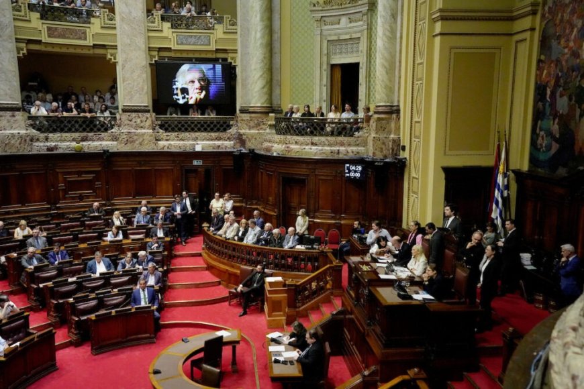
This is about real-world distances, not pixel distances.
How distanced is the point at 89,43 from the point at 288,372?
1427 centimetres

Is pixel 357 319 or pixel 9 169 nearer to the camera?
pixel 357 319

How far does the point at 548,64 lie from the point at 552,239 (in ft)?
10.8

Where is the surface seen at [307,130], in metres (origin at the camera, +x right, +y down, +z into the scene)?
(0.43, -1.85, 13.77)

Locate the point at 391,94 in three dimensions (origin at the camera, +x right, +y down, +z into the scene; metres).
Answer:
(2.61, -2.64, 12.60)

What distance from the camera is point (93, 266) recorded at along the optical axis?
1070cm

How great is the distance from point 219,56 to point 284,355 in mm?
13324

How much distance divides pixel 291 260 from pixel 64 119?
9.58m

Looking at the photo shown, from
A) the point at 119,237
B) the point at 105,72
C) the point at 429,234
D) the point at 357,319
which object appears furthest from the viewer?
the point at 105,72

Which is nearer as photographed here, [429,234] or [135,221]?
[429,234]

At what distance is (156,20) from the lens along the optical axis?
17000 millimetres

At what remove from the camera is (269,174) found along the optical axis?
1508cm

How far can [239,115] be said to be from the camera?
55.3ft

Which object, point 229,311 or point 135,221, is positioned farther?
point 135,221

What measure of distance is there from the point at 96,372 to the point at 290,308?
3.73 metres

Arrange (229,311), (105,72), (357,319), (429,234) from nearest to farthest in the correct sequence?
(357,319)
(429,234)
(229,311)
(105,72)

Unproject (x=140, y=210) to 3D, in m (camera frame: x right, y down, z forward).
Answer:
(-4.52, 0.49, 14.29)

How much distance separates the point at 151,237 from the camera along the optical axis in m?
13.2

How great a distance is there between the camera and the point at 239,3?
1655cm

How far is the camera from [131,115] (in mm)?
16219

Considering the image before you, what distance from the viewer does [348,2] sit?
15.1 m

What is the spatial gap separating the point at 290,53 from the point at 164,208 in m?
6.75

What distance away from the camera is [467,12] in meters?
9.78
